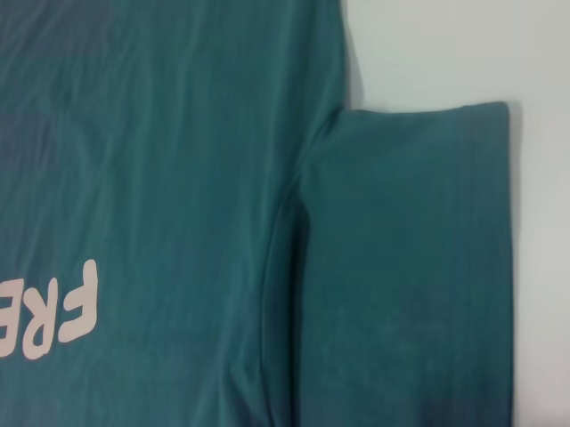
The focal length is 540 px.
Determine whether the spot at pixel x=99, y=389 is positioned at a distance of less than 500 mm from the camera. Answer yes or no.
yes

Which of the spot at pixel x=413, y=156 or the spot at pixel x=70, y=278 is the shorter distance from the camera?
the spot at pixel x=413, y=156

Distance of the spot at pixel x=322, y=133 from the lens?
267 mm

